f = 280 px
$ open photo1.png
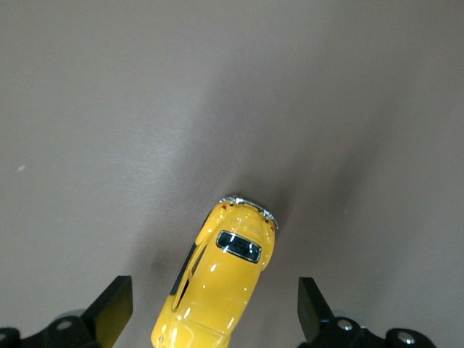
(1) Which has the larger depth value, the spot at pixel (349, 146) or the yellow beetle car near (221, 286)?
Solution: It's the spot at pixel (349, 146).
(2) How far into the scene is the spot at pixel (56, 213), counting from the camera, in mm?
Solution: The camera is 176 mm from the spot at pixel (56, 213).
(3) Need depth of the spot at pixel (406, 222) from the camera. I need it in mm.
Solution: That's 186 mm.
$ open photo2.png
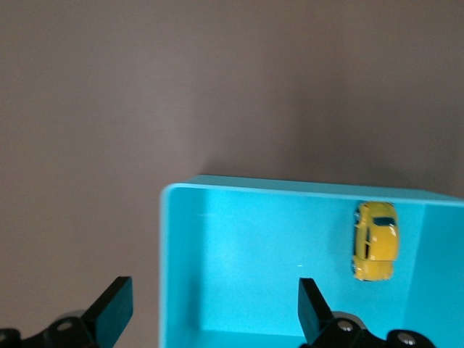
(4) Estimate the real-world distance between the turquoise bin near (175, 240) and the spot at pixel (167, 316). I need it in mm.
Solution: Looks like 75 mm.
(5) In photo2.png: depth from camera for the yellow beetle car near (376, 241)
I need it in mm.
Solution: The yellow beetle car near (376, 241) sits about 310 mm away.
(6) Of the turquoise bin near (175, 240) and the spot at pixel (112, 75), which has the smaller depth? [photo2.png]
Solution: The nearer one is the turquoise bin near (175, 240).
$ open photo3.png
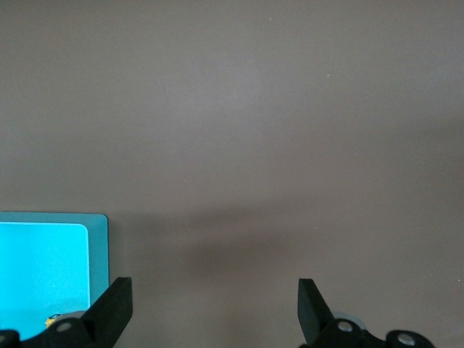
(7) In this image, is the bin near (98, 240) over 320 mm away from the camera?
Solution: yes
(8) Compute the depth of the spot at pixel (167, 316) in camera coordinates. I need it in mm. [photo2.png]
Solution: That's 274 mm.
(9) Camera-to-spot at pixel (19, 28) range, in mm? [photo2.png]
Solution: The spot at pixel (19, 28) sits about 324 mm away.
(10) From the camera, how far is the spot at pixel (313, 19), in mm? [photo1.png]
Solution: Roughly 177 mm from the viewpoint.
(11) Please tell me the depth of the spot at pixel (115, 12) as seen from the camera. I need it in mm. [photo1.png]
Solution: It's roughly 171 mm from the lens.
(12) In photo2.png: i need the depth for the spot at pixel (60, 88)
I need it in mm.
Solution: 334 mm or so.
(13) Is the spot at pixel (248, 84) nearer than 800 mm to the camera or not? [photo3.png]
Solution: yes
